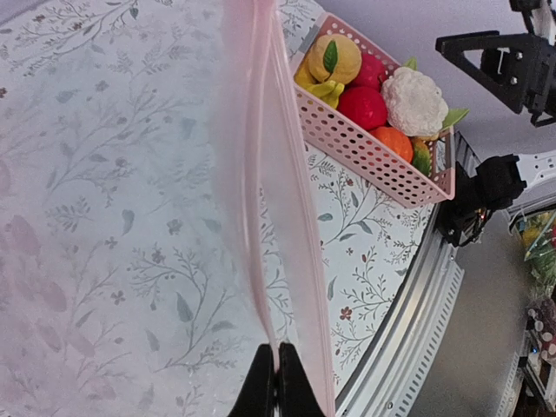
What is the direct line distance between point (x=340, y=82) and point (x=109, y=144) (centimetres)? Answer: 30.0
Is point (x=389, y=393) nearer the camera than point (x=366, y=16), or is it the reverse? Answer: point (x=389, y=393)
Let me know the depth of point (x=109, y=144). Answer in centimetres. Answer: 28.9
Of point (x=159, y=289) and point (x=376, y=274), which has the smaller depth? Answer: point (x=159, y=289)
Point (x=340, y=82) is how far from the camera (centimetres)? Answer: 37.0
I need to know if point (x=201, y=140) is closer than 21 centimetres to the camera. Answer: No.
